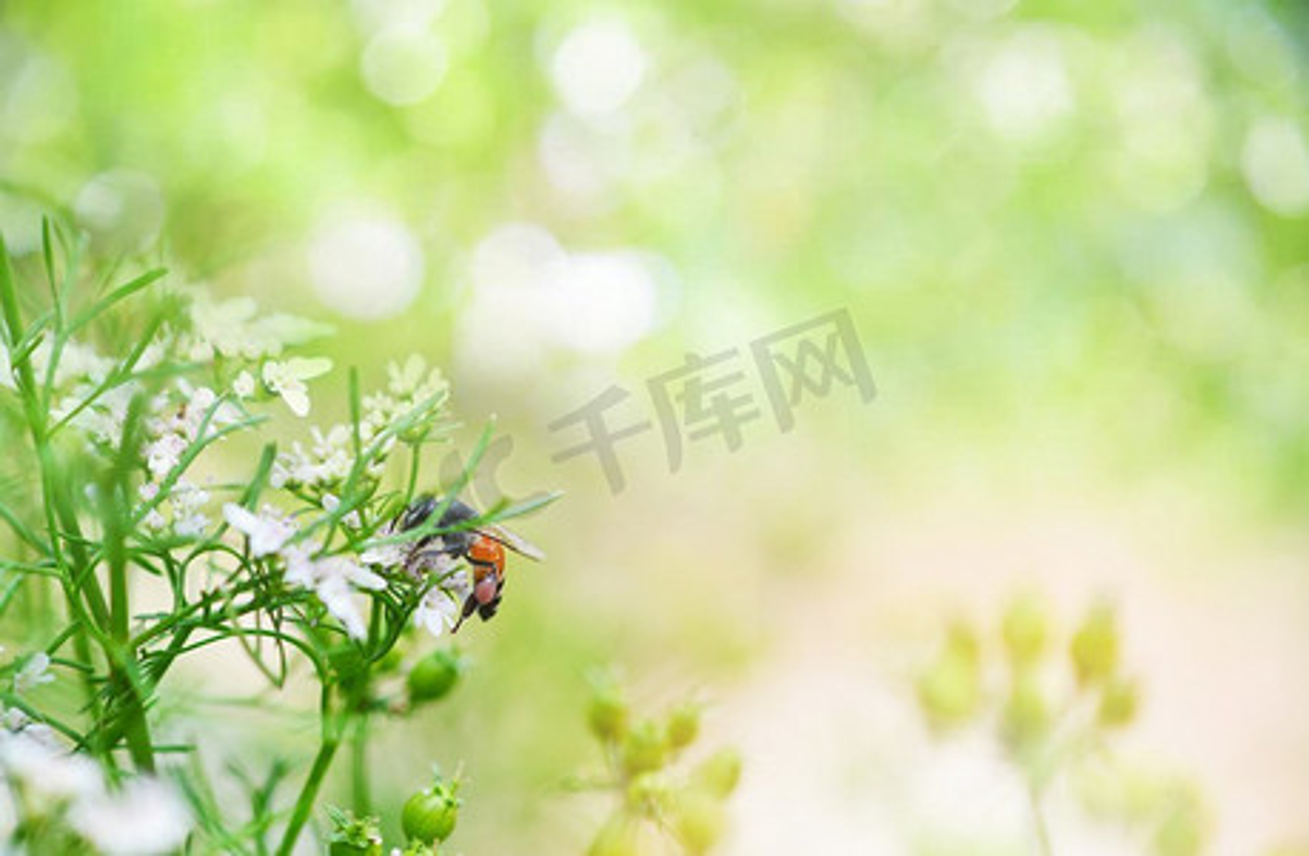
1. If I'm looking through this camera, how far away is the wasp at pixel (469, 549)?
The camera is separated from the wasp at pixel (469, 549) by 16.5 centimetres.
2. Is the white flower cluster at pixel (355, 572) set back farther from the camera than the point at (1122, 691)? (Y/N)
N.
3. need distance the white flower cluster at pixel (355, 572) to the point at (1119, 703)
The Euclidean distance from the white flower cluster at pixel (355, 572) to the point at (1119, 703) measures 8.7 centimetres.
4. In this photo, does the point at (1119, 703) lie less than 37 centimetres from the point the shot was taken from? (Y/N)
Y.
